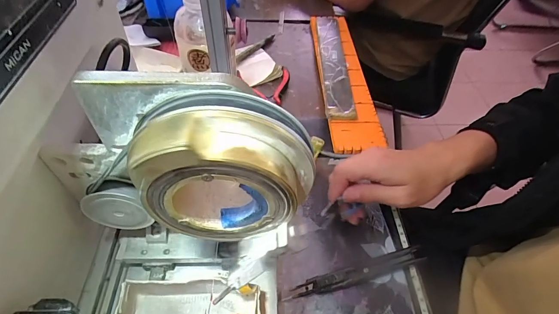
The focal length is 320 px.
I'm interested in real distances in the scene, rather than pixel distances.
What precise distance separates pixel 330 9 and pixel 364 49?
12.7cm

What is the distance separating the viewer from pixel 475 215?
405 mm

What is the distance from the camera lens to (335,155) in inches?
16.70

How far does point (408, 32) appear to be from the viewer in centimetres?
76.8

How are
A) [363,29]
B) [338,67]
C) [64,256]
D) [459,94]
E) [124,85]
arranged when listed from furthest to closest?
[459,94], [363,29], [338,67], [64,256], [124,85]

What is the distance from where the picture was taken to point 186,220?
8.69 inches

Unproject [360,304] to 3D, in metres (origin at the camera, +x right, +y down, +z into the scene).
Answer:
(0.078, 0.143, 0.314)

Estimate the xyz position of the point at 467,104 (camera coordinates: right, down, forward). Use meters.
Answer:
(1.073, -0.297, 1.847)

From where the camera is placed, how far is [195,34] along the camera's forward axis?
0.39m

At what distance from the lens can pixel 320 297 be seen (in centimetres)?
31.5

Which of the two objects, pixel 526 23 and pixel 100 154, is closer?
pixel 100 154

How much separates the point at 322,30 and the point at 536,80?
1.88 metres

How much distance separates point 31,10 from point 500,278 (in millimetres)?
468

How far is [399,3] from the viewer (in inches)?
27.22

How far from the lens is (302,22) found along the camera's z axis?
2.053 feet

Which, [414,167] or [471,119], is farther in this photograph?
[471,119]

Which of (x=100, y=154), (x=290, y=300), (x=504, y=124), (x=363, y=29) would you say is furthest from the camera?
(x=363, y=29)

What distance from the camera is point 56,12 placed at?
7.28 inches

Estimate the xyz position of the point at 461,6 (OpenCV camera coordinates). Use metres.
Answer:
(0.413, -0.342, 0.734)

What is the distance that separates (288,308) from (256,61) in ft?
1.28

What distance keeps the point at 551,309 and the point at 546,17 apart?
223.1 centimetres

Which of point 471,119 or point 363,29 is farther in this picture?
point 471,119

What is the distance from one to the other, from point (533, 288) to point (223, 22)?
0.40 metres
